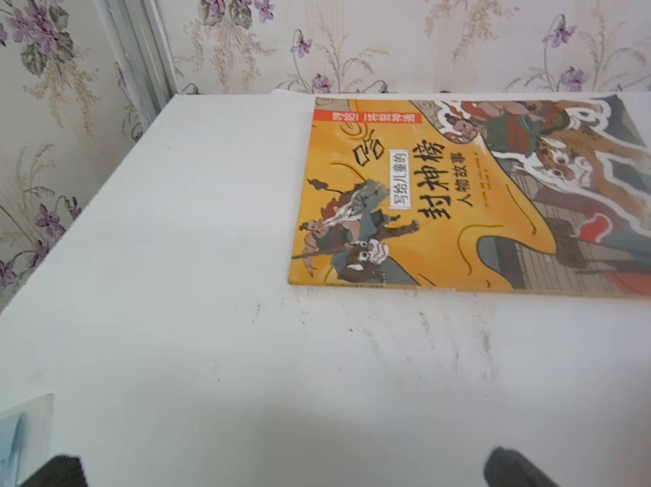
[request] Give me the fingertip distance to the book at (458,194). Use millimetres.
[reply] 229 mm
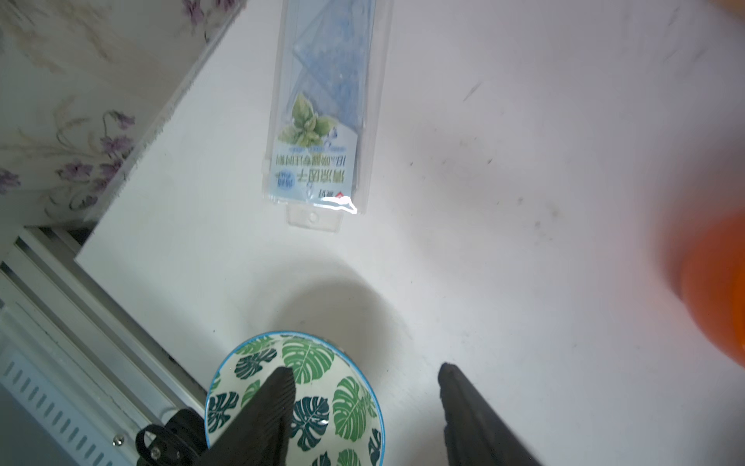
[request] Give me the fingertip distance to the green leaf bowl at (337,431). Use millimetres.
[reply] 154 mm
